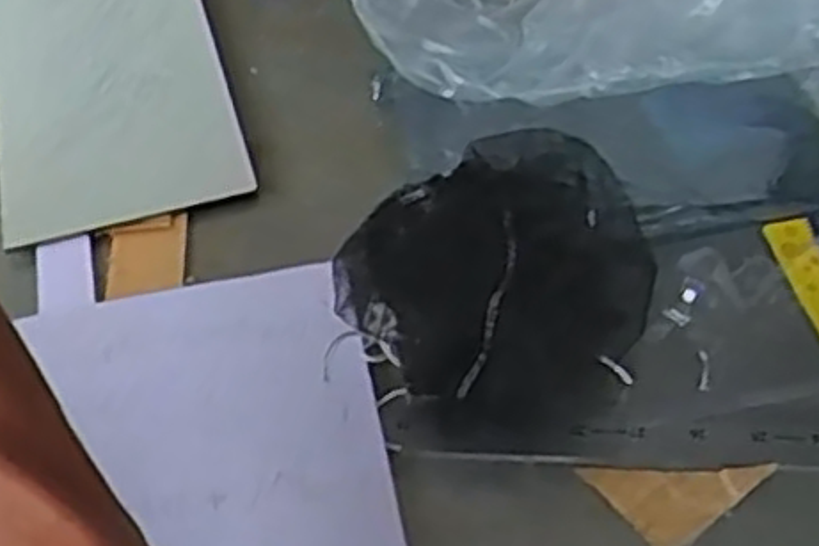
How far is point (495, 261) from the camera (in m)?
0.44
